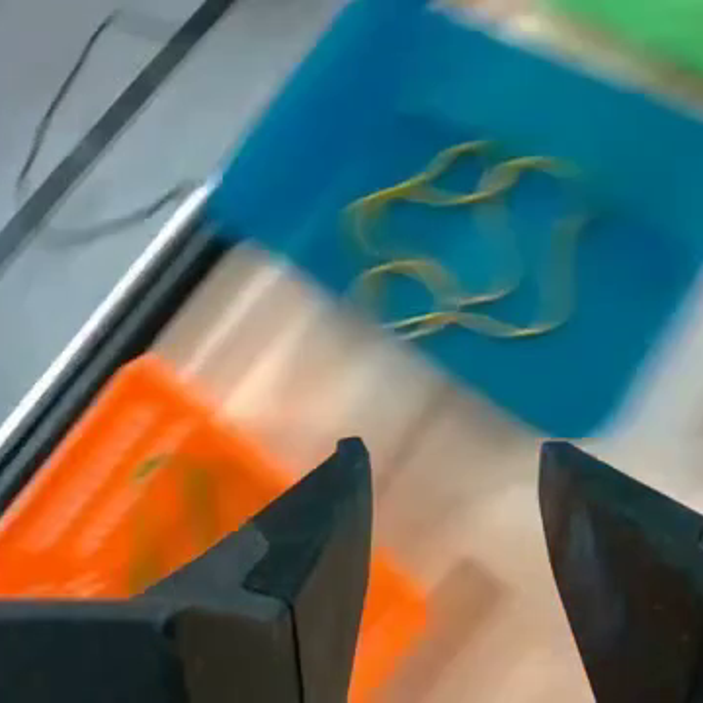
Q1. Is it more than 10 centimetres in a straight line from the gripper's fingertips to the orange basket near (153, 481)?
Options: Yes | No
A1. Yes

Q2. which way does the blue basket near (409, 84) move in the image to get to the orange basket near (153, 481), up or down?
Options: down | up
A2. down

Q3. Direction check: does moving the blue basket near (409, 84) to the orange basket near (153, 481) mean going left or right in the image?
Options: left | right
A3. left

